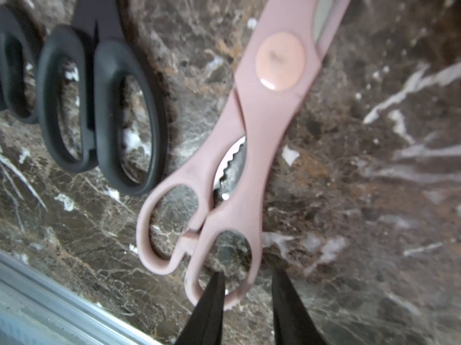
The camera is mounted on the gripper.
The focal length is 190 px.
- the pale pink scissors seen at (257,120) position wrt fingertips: right by 0.4 cm, up by 7.1 cm, forward by 1.3 cm
